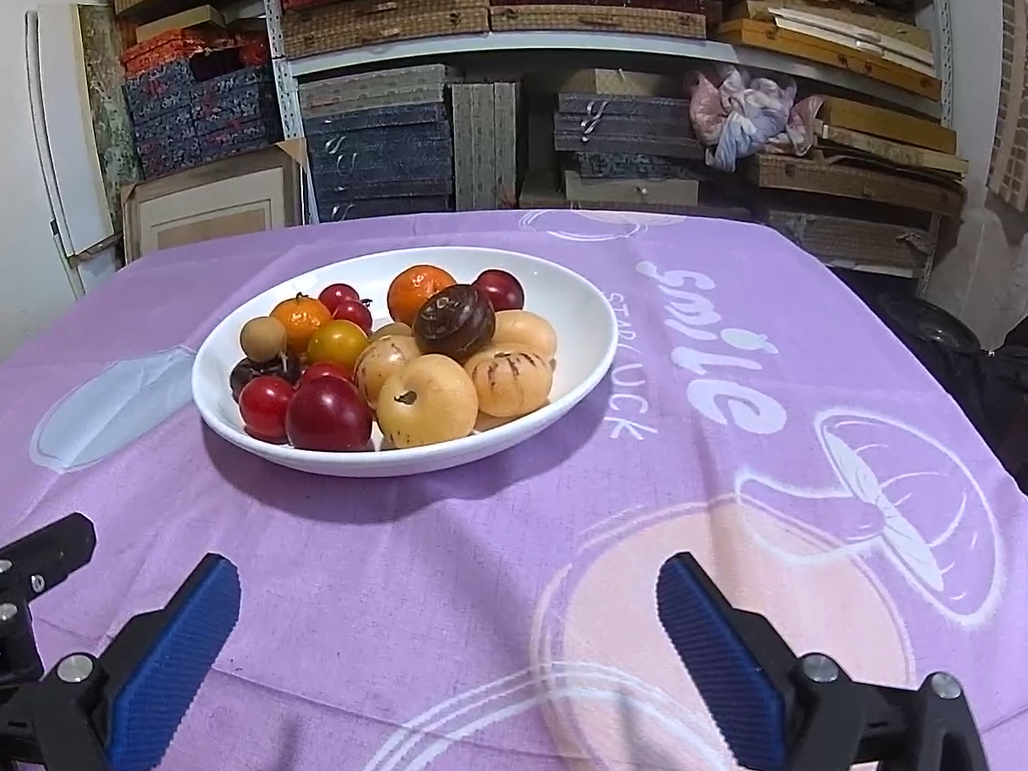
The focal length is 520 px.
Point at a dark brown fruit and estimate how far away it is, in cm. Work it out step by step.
Location: (455, 322)
Opposite edges: (419, 348), (490, 300)
Apparent size = √((490 − 419)² + (348 − 300)²) = 86 px
Physical size ≈ 4.4 cm
Depth = focal length × physical size / apparent size = 520 × 4.4 / 86 = 26.6 cm
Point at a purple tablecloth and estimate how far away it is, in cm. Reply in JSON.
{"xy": [455, 534], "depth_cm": 20.9}
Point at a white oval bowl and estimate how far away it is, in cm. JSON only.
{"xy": [565, 297], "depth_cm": 33.4}
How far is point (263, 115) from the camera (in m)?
1.225
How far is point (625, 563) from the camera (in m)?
0.193
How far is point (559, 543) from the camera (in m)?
0.206
